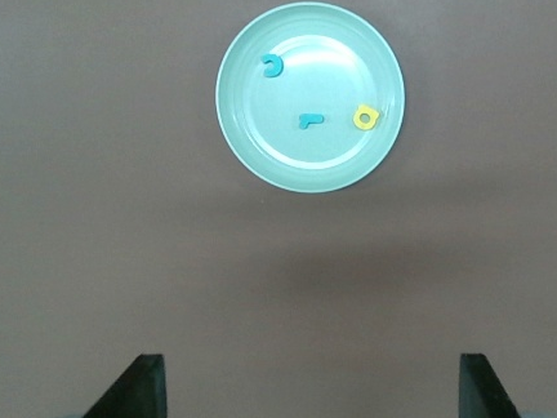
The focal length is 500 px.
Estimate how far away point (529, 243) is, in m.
0.57
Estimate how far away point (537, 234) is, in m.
0.56
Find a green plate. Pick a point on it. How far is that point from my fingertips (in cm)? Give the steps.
Where the fingertips would meet: at (314, 364), depth ≈ 16.4 cm
Green plate: at (308, 85), depth ≈ 54.1 cm
Ahead = object depth - fingertip depth = 54.1 - 16.4 = 37.7 cm
Right of the fingertips ≈ -3.0 cm
Down from the fingertips ≈ -16.0 cm
Straight-line distance = √(ahead² + right² + down²) = √(37.7² + (-3.0)² + (-16.0)²) = 41.1 cm
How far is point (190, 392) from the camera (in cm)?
61.2
